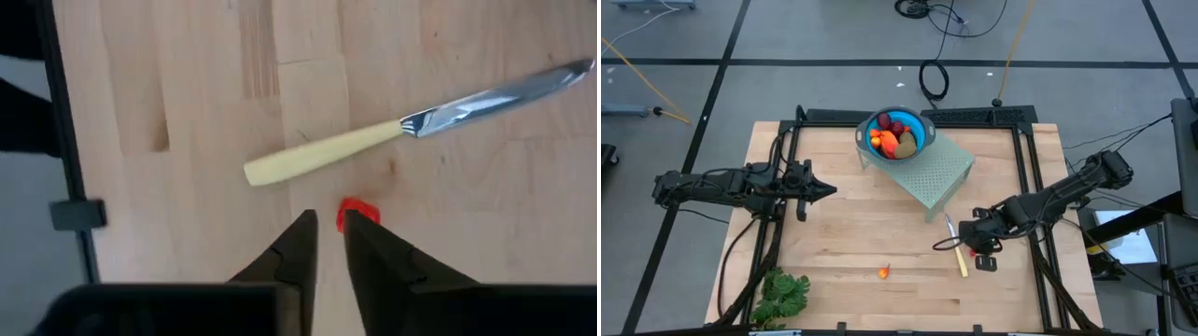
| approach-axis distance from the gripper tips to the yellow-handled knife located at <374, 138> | 95 mm |
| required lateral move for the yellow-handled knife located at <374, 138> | right |
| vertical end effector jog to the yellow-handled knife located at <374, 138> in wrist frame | up: 6 mm |
